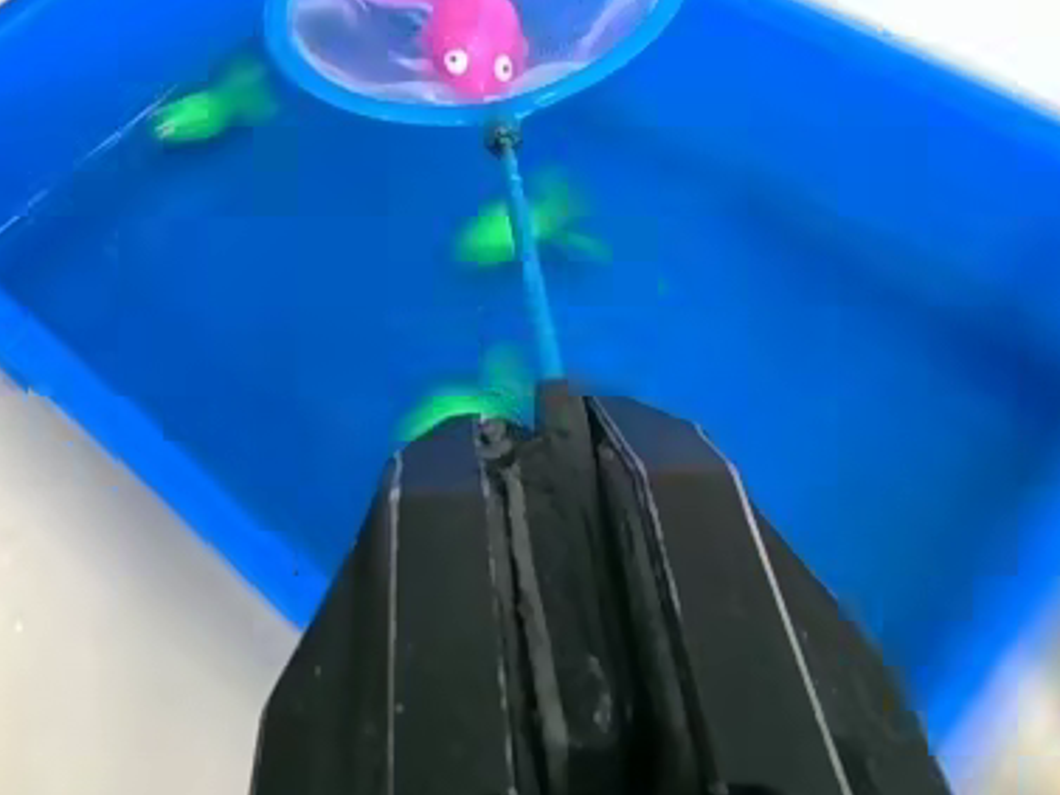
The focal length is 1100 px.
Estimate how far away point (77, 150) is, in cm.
32.4
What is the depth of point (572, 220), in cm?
29.5
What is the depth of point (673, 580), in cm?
6.4
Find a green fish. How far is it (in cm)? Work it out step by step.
Pixel: (192, 119)
Edges: (153, 124), (267, 82)
Size in pixels = √((267 - 153)² + (124 - 82)²) = 121 px
True size ≈ 3.7 cm
Distance = focal length · true size / size in pixels = 1100 · 3.7 / 121 = 33.6 cm
